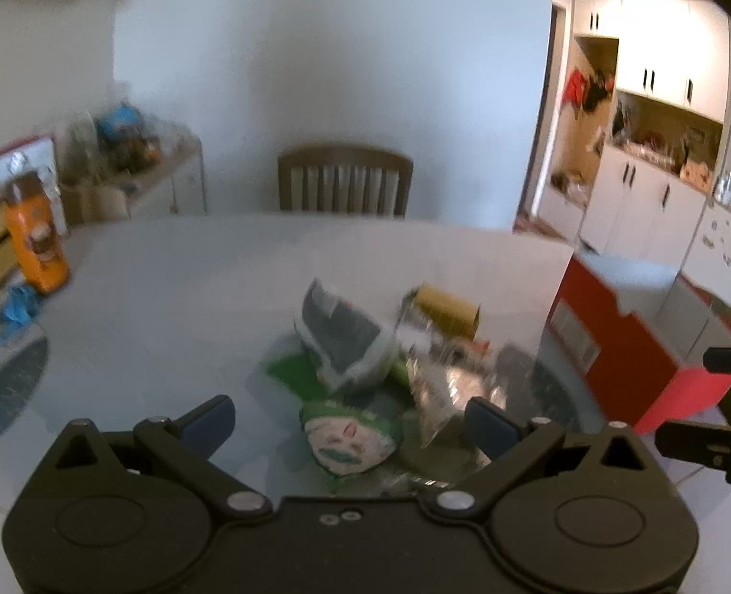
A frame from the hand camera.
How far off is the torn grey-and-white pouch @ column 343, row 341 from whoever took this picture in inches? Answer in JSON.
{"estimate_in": 9.6}
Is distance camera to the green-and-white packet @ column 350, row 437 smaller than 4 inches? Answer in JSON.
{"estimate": false}
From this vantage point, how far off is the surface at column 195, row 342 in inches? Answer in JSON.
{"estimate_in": 12.3}
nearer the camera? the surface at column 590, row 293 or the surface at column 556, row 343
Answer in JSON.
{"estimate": "surface at column 590, row 293"}
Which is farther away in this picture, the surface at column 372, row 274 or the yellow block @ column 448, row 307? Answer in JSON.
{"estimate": "surface at column 372, row 274"}
